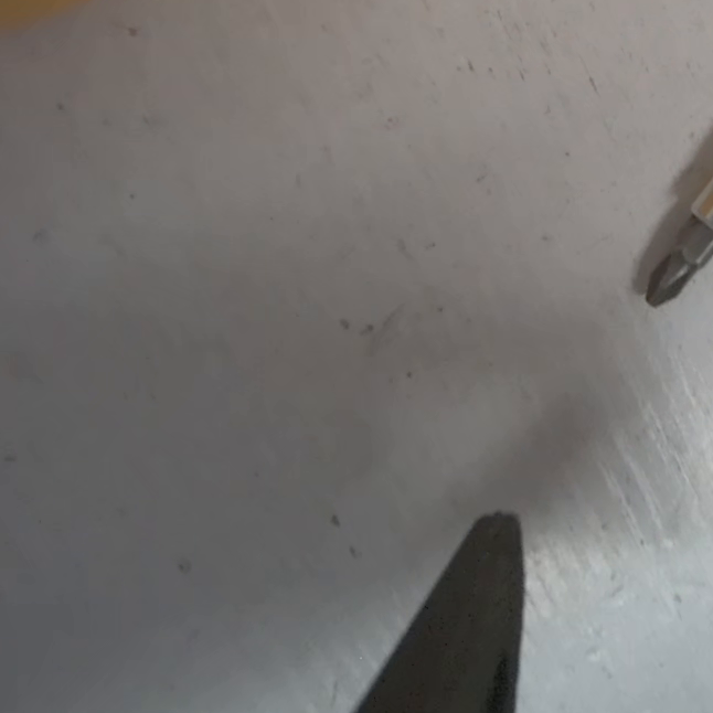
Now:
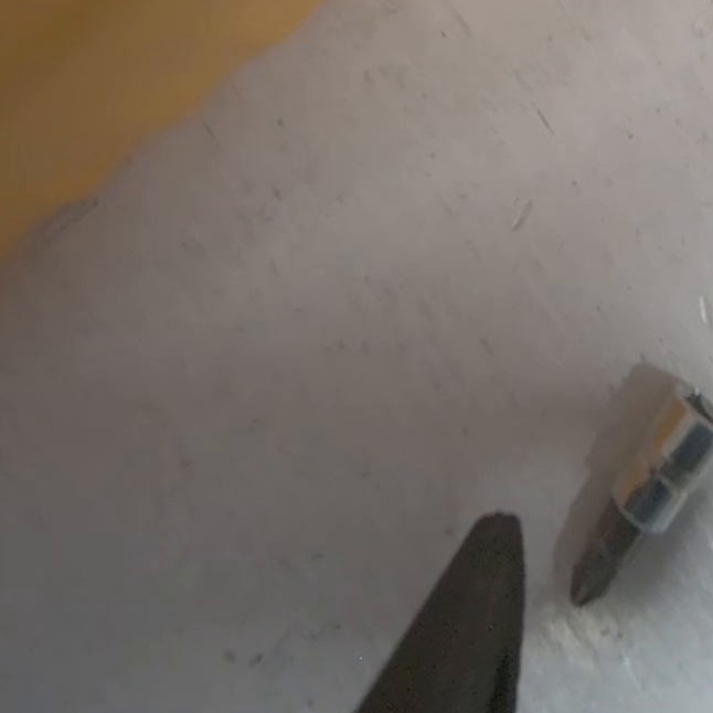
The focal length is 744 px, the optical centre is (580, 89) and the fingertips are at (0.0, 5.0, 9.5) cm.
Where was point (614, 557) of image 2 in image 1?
[691, 261]
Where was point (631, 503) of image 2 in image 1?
[711, 213]
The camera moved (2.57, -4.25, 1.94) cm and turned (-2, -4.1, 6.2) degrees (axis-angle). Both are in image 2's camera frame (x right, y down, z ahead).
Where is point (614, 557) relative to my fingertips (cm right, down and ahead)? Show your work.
In image 1: (691, 261)
Lens distortion: small
With the camera's turn undone = (691, 261) rotated by (2, 4.1, -6.2) degrees = (762, 220)
Parallax in y = 220 - 557 = -337 px
Pixels from centre = 220 - 89 = 131 px
Depth = (focal length × move down - pixels from centre × move ahead) / parallax = (744 × (-4.25) - 131 × 1.94) / (-337) = (-3162 - 254.14) / (-337) = -3416.14 / (-337) = 10.1 cm
Right of the camera ≈ 0.4 cm
Down from the camera ≈ 6.0 cm
Offset = (right, down, depth) - fingertips = (0.4, 6.0, 10.1) - (0.0, 5.0, 9.5) = (0.4, 1.0, 0.6) cm
Between the fingers? maybe
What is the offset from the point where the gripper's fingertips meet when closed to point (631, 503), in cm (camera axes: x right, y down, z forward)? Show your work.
In image 1: (711, 213)
Lens distortion: small
With the camera's turn undone = (711, 213) rotated by (2, 4.1, -6.2) degrees = (777, 170)
Parallax in y = 170 - 503 = -333 px
Pixels from centre = 170 - 89 = 81 px
Depth = (focal length × move down - pixels from centre × move ahead) / parallax = (744 × (-4.25) - 81 × 1.94) / (-333) = (-3162 - 157.14) / (-333) = -3319.14 / (-333) = 10.0 cm
Right of the camera ≈ 0.7 cm
Down from the camera ≈ 5.2 cm
Offset = (right, down, depth) - fingertips = (0.7, 5.2, 10.0) - (0.0, 5.0, 9.5) = (0.7, 0.2, 0.5) cm
Between the fingers? yes
